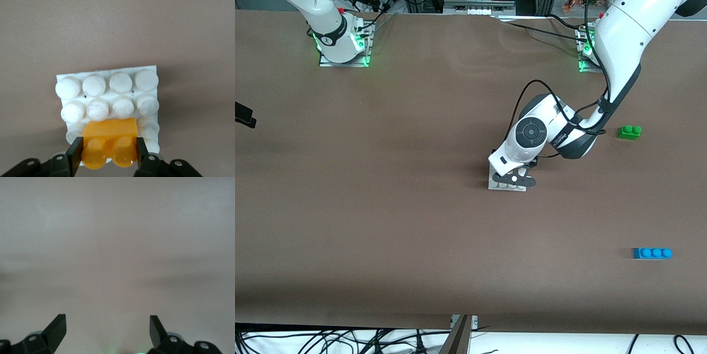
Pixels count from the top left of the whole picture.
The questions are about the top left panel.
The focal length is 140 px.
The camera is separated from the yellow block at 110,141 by 15 centimeters.
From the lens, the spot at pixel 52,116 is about 20 centimeters away.
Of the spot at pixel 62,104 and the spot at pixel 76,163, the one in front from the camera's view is the spot at pixel 76,163.
